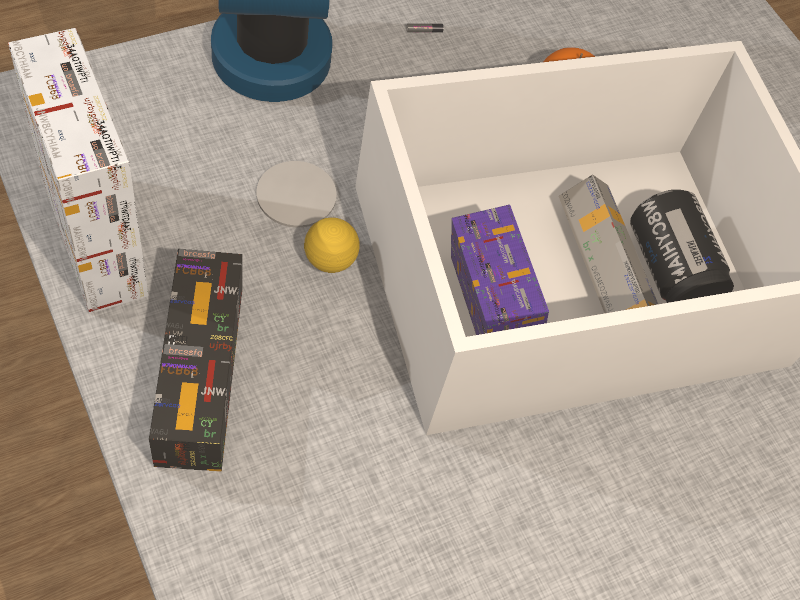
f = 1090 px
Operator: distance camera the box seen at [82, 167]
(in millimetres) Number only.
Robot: 896
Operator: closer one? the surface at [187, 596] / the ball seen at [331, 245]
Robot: surface at [187, 596]
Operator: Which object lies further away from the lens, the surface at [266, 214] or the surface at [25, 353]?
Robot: surface at [25, 353]
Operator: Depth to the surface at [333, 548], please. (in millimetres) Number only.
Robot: 982
